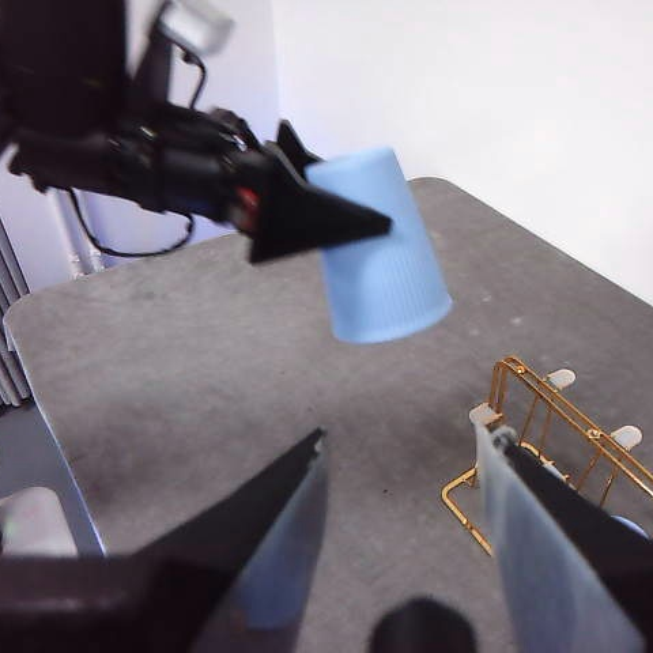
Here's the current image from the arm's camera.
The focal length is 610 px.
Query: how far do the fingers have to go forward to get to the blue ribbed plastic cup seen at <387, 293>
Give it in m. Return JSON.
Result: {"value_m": 0.271}
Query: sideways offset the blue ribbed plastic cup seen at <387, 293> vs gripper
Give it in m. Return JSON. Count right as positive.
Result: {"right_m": -0.018}
